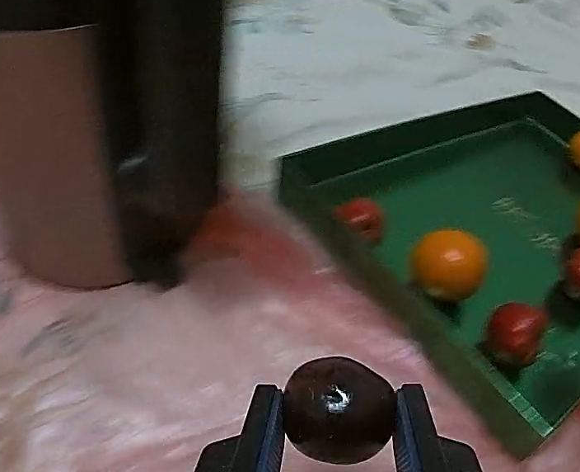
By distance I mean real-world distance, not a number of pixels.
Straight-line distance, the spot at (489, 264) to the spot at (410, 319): 90 mm.
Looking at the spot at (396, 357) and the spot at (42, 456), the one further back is the spot at (396, 357).
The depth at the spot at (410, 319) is 244 mm.
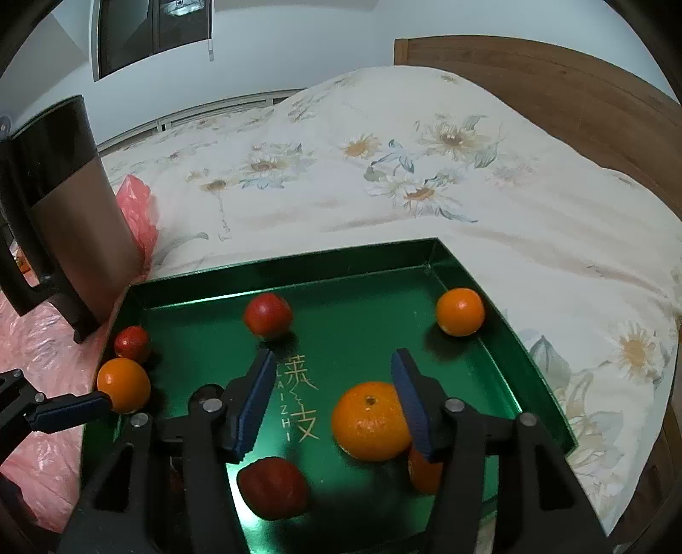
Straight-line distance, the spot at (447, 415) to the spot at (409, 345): 117 mm.
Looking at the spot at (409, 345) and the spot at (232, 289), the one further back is the spot at (232, 289).
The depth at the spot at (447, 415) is 68 mm.
